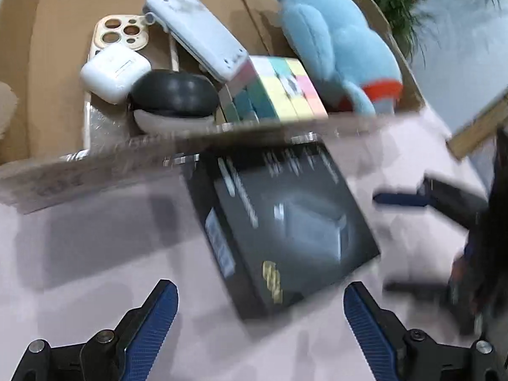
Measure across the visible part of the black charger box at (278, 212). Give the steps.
True span ≈ 9.3 cm
Endpoints: (249, 147), (313, 292)
Span in pixels = √((313 − 249)² + (292 − 147)²) = 158 px
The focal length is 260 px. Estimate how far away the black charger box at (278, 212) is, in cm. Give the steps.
Distance = focal length × true span / span in pixels = 260 × 9.3 / 158 = 15.3 cm
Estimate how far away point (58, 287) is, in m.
0.113
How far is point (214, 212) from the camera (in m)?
0.143
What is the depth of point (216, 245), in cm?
15.0
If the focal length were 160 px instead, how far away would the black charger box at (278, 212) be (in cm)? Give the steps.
Distance = focal length × true span / span in pixels = 160 × 9.3 / 158 = 9.4 cm
